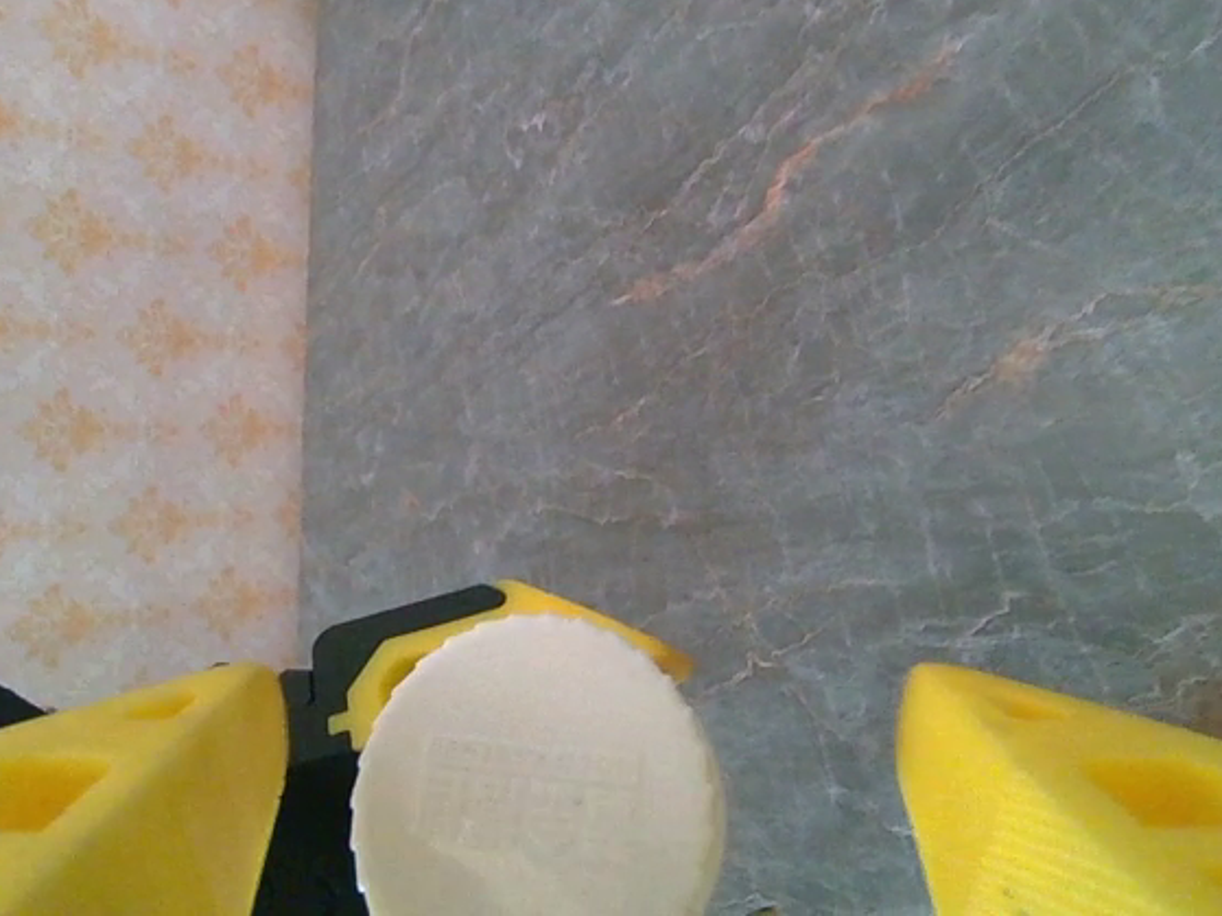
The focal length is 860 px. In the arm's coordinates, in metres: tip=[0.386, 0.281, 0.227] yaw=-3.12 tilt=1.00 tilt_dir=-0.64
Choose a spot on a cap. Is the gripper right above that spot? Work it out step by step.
Cap: at (536, 770)
Spot straight below the gripper: (617, 699)
Gap right in the picture ≈ -0.005 m
Gap up in the picture ≈ -0.007 m
Picture right, in the arm's axes = (cos(yaw), sin(yaw)) = (cos(-3.12), sin(-3.12)) = (-1.000, -0.022)
Picture up, in the arm's axes = (-sin(yaw), cos(yaw)) = (0.022, -1.000)
Move = gap right * picture right + gap up * picture up = -0.005 * (-1.000, -0.022) + (-0.007) * (0.022, -1.000) = (0.005, 0.007) m
Goal = tip + move = (0.386, 0.281) + (0.005, 0.007) = (0.391, 0.288) m
Length of the move = sqrt(0.005^2 + 0.007^2) = 0.009 m
Lined up (within 0.02 m)? 0.009 < 0.02, so yes
